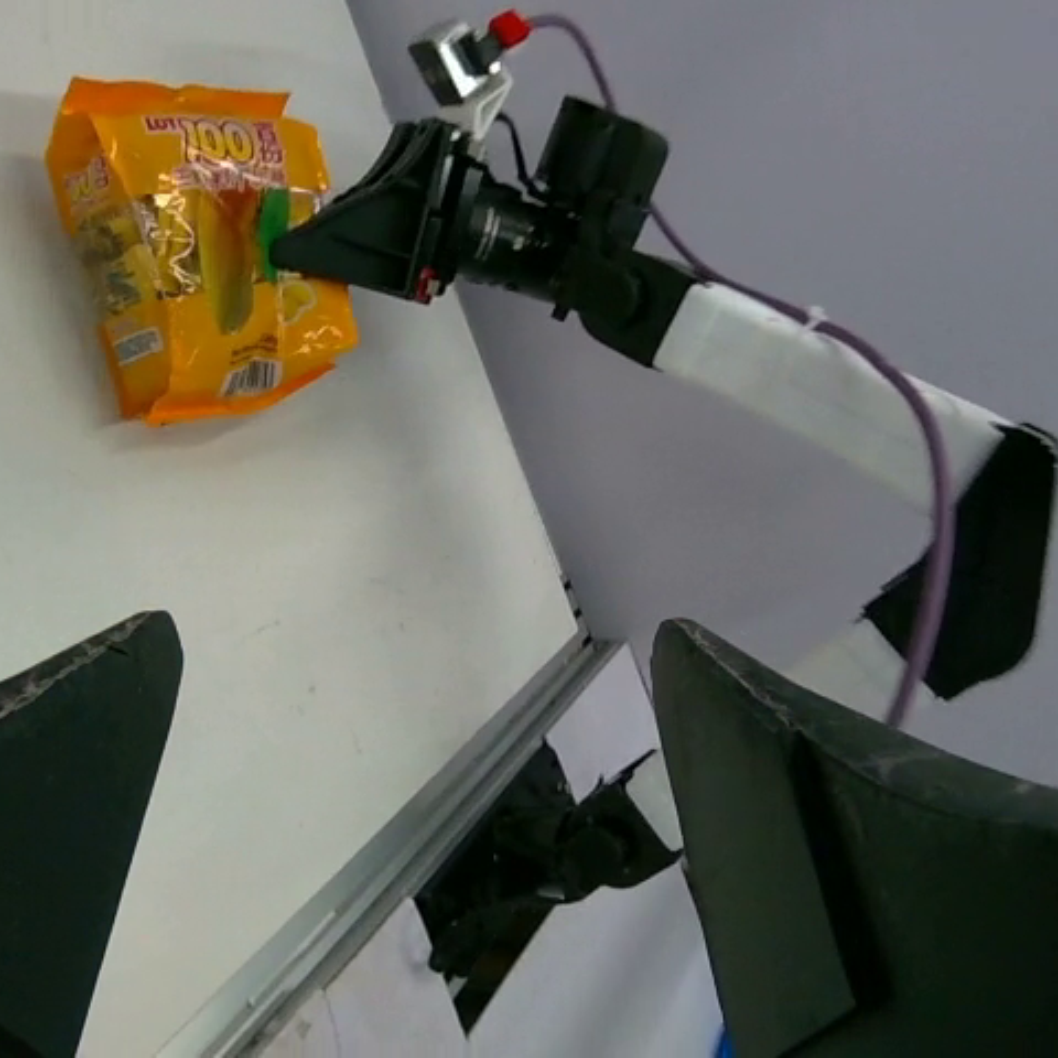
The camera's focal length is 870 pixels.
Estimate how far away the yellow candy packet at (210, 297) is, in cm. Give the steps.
Physical size ≈ 17.3 cm
Edge pixels: (172, 89), (232, 414)
Size in the image = √((232 − 172)² + (414 − 89)²) = 330 px
Depth = focal length × physical size / size in the image = 870 × 17.3 / 330 = 45.6 cm
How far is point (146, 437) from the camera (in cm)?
48.7
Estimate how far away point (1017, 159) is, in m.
0.580
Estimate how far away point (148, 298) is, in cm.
43.5
